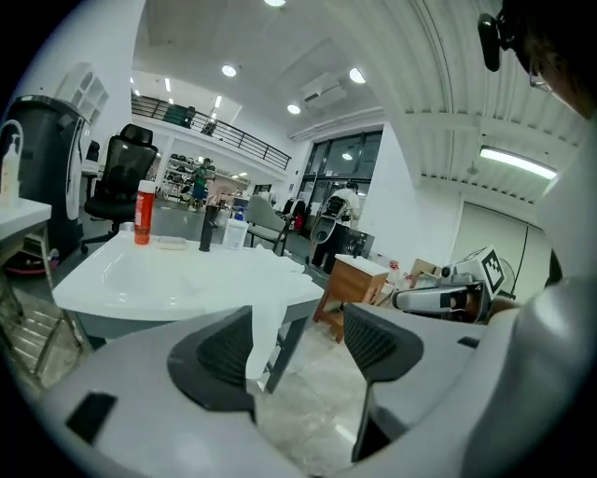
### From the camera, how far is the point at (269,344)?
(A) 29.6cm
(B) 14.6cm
(A)

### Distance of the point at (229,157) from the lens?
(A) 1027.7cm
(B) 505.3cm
(B)

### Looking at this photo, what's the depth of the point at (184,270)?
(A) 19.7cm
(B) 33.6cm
(B)

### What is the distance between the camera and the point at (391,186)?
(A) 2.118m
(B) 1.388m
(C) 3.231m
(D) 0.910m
(C)

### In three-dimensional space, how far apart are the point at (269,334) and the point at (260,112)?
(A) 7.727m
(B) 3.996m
(A)

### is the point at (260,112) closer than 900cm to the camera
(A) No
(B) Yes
(B)

